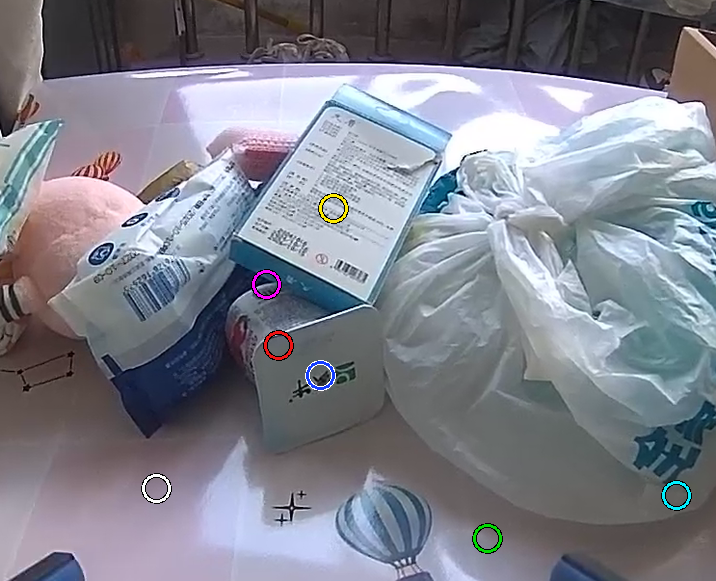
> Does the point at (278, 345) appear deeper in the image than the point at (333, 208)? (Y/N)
N
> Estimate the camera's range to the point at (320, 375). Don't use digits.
three hundred twenty-one millimetres
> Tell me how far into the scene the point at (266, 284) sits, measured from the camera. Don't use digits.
three hundred fifty-seven millimetres
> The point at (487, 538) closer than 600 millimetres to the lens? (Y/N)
Y
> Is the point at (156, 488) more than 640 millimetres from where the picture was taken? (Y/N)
N
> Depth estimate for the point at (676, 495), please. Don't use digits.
two hundred seventy-nine millimetres
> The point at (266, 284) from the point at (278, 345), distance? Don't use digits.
sixty-two millimetres
